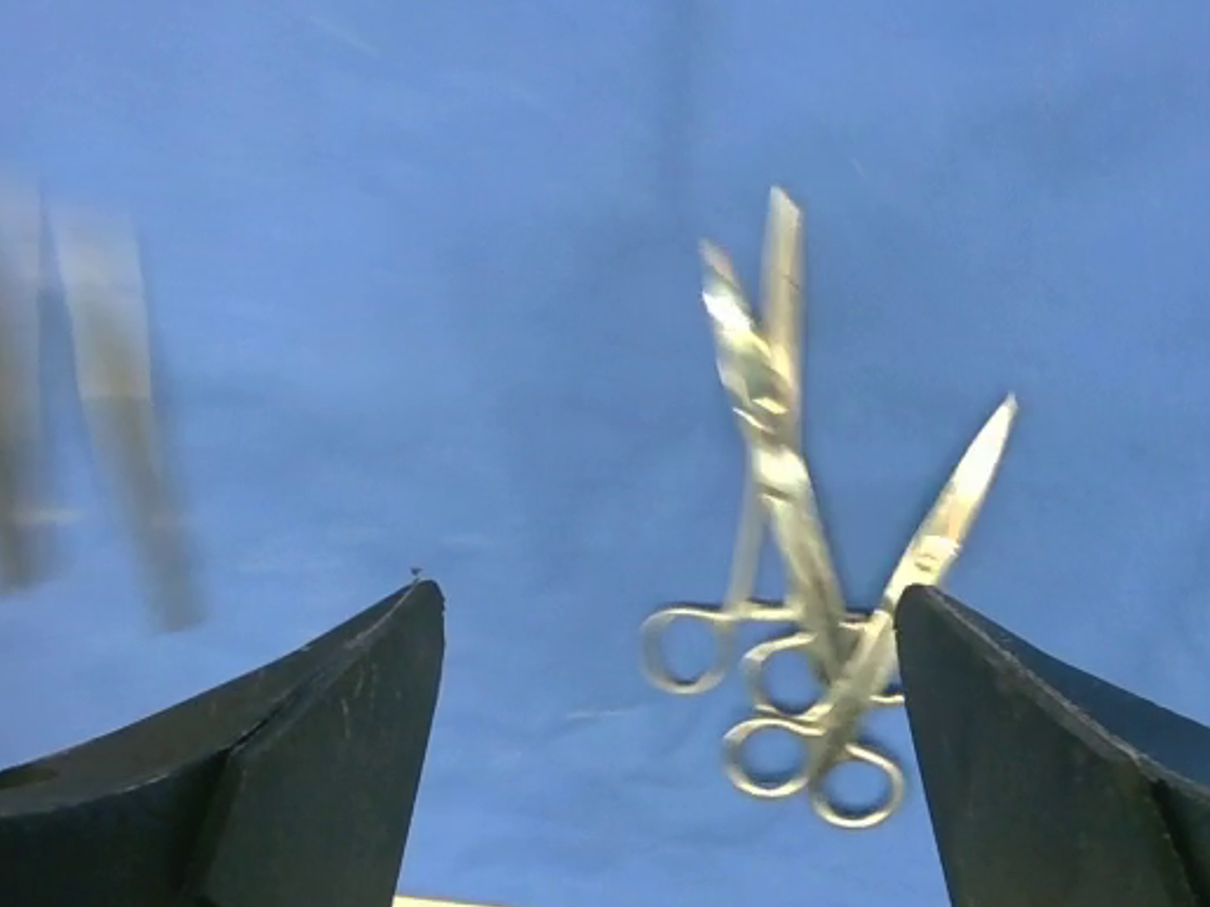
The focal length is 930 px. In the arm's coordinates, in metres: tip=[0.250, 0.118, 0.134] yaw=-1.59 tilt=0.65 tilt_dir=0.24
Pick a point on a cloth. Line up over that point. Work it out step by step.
Cloth: at (419, 158)
Where the gripper would land: (749, 461)
Error right in the image ≈ -0.090 m
Error up in the image ≈ 0.080 m
Image right, in the arm's axes = (cos(yaw), sin(yaw)) = (cos(-1.59), sin(-1.59)) = (-0.019, -1.000)
Image up, in the arm's axes = (-sin(yaw), cos(yaw)) = (1.000, -0.019)
Move = error right × image right + error up × image up = -0.090 × (-0.019, -1.000) + 0.080 × (1.000, -0.019) = (0.082, 0.088) m
Goal = tip + move = (0.250, 0.118) + (0.082, 0.088) = (0.332, 0.206) m
Distance to move = √(0.082² + 0.088²) = 0.120 m
Lined up before moving (within 0.02 m)? 0.120 ≥ 0.02, so no
